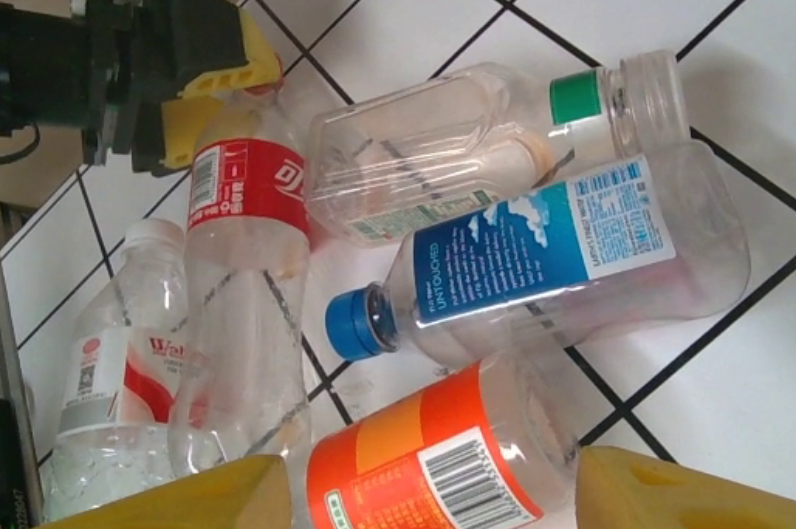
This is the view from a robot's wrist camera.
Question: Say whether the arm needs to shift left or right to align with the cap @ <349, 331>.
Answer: left

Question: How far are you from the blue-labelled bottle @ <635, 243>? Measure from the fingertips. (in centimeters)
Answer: 13.0 centimeters

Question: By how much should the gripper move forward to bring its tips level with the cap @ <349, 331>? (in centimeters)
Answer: 14.8 centimeters

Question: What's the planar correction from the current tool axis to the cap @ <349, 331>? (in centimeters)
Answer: left: 3.1 centimeters and down: 7.1 centimeters

